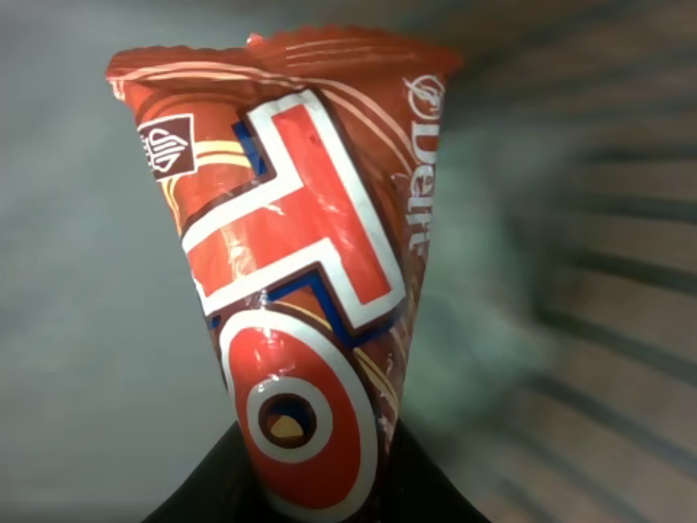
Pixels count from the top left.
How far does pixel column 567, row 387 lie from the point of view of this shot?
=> The depth of pixel column 567, row 387 is 254 millimetres.
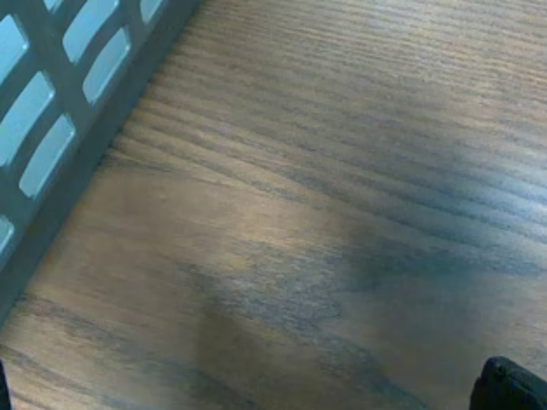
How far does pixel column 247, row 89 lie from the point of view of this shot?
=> The depth of pixel column 247, row 89 is 228 millimetres.
